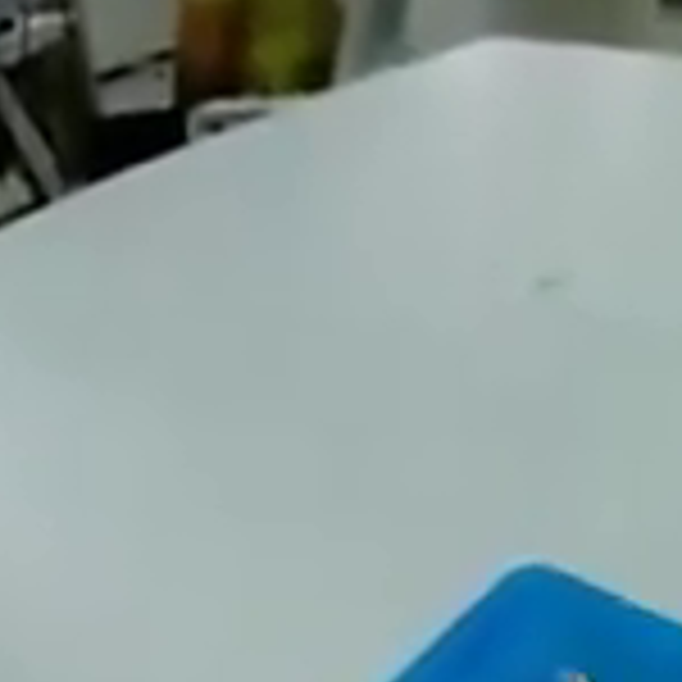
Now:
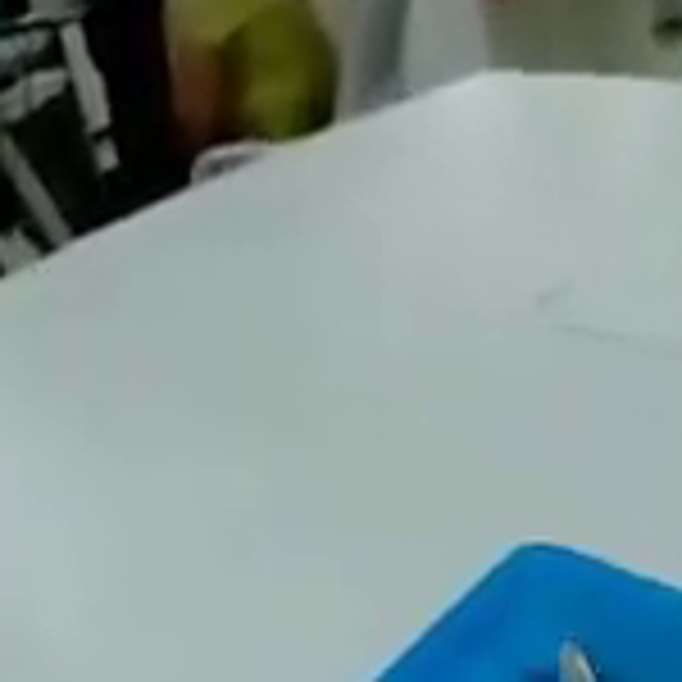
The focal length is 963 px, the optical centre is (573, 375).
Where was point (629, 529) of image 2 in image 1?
[628, 542]
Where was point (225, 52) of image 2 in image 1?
[231, 6]
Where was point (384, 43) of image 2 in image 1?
[389, 2]
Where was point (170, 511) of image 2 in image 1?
[155, 498]
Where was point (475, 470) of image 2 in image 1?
[470, 469]
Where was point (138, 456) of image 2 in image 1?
[124, 437]
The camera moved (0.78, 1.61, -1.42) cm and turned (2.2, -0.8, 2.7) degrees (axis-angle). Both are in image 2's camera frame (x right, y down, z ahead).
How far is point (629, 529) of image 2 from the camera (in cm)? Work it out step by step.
Match in image 1: (628, 542)
Lens distortion: small
Corrected for the turn = (628, 542) rotated by (-2.2, 0.8, -2.7) degrees = (651, 577)
Disparity in y = 577 − 529 = 48 px
Pixels from centre = 577 − 375 = 202 px
Depth = (focal length × move down − pixels from centre × move ahead) ÷ disparity = (963 × 1.61 − 202 × (-1.42)) ÷ 48 = (1550.43 − (-286.84)) ÷ 48 = 1837.27 ÷ 48 = 38.3 cm
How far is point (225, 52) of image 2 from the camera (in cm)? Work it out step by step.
Match in image 1: (231, 6)
Lens distortion: too large to triangulate
Estimated depth ≈ 171.0 cm
